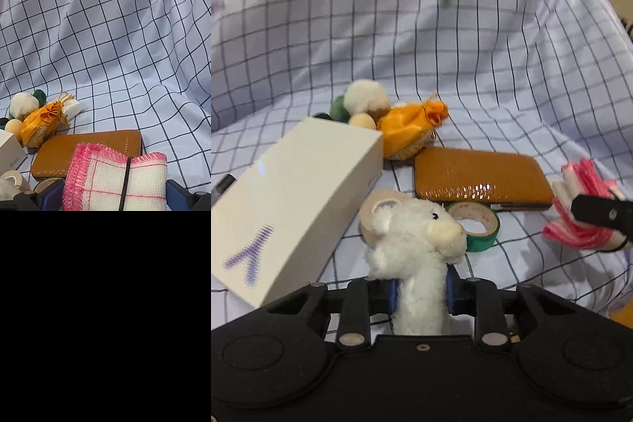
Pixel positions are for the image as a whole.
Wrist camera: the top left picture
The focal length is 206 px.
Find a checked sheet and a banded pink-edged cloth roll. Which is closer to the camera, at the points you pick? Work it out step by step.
Checked sheet: at (166, 61), depth ≈ 38.1 cm
Banded pink-edged cloth roll: at (116, 188), depth ≈ 12.9 cm
Depths: 12.9 < 38.1
Closer: banded pink-edged cloth roll
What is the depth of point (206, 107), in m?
0.298
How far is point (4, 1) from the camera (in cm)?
33.2
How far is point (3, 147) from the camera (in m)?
0.272
